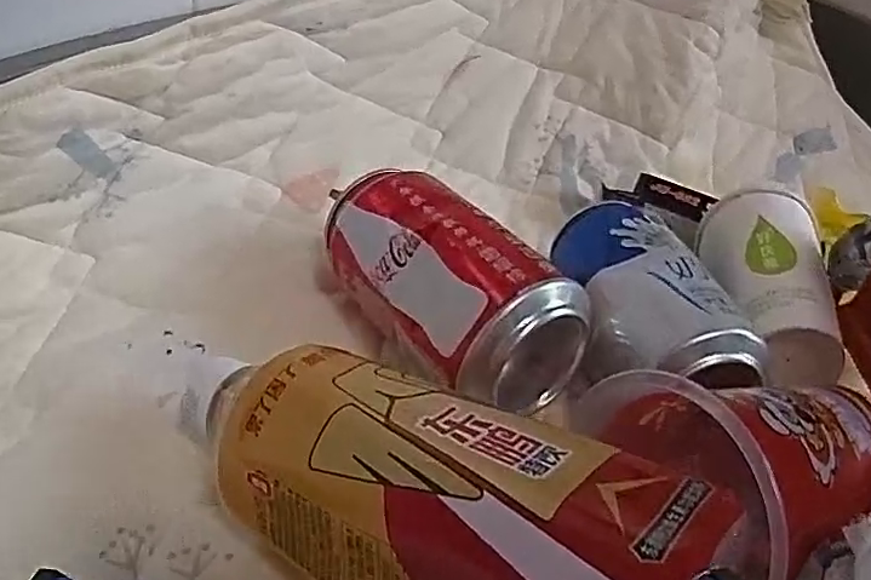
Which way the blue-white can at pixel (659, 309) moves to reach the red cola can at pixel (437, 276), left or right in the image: left.
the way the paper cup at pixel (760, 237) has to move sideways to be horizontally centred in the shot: left.
